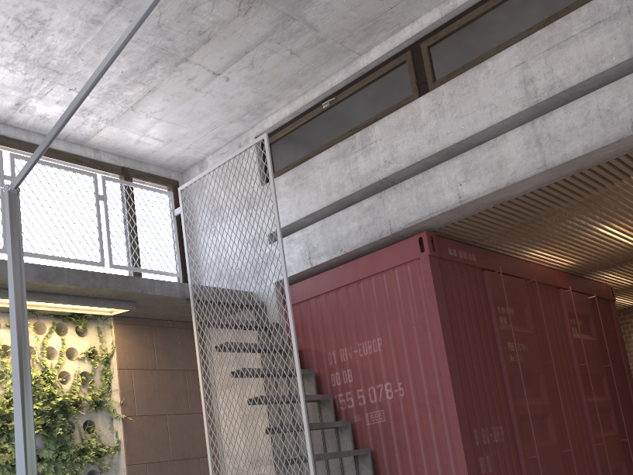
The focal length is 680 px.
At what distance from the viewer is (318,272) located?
7.32 metres

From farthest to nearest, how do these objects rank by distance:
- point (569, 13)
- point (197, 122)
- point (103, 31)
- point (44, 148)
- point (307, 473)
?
point (197, 122) > point (307, 473) > point (103, 31) > point (569, 13) > point (44, 148)

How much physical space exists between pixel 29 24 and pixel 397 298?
396 centimetres

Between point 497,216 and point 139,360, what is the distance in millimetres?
3966

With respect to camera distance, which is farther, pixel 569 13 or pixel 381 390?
pixel 381 390

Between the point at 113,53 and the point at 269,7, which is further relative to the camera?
the point at 269,7

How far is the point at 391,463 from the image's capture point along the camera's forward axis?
6.19 metres

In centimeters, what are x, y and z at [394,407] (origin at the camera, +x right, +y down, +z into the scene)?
(74, 159, 627)

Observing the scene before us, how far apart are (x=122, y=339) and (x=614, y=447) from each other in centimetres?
604

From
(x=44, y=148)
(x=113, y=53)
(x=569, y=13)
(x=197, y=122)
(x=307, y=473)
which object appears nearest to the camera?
(x=113, y=53)

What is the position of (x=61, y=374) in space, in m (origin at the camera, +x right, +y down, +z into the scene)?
(-2.63, 1.40, 6.81)

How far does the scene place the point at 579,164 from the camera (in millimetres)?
5564

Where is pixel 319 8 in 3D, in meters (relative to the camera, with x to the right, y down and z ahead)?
(0.02, -1.98, 6.33)

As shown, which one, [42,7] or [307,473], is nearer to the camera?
[42,7]

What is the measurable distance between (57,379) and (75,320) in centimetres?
62

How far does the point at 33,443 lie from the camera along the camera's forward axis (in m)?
2.92

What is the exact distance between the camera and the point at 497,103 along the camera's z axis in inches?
235

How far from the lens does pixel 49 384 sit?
654 centimetres

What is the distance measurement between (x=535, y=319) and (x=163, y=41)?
4.85 m

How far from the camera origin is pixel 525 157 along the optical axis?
5.70 metres

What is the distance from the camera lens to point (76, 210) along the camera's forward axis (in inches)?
296

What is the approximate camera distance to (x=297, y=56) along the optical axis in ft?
22.8

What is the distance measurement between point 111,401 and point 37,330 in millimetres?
1050
